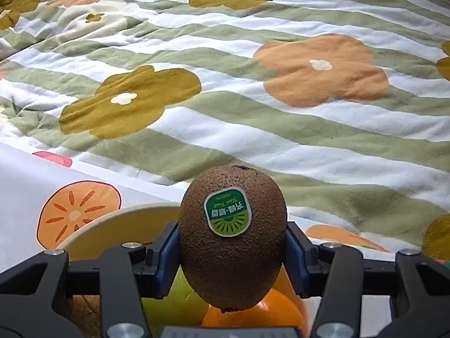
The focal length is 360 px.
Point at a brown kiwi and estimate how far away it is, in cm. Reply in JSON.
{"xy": [231, 233], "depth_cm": 12.2}
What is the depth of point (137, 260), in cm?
9.9
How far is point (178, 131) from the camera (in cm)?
60.7
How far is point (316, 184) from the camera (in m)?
0.518
